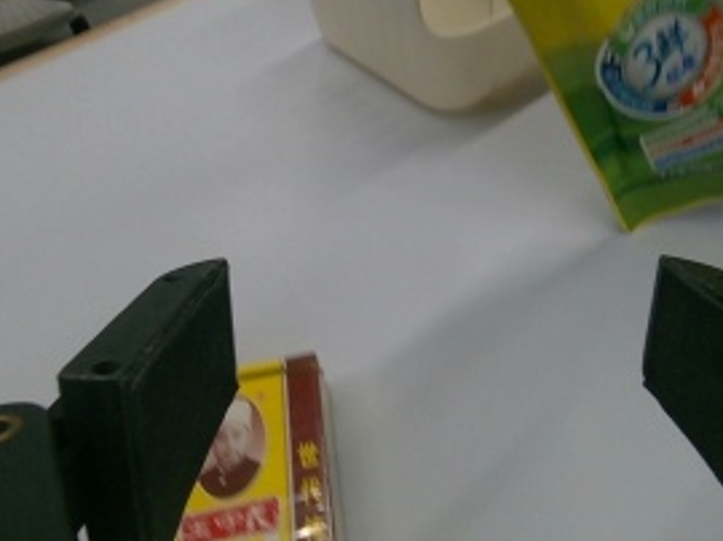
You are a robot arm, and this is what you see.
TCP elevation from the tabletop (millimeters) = 96
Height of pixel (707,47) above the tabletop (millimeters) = 80
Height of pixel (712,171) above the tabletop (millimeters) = 32
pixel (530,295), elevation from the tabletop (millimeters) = 0
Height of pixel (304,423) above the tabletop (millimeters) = 23
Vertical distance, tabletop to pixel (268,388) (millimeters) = 23
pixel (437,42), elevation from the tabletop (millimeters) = 47
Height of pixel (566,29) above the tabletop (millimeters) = 89
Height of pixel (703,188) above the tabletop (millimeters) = 24
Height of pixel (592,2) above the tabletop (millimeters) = 97
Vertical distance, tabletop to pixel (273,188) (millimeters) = 0
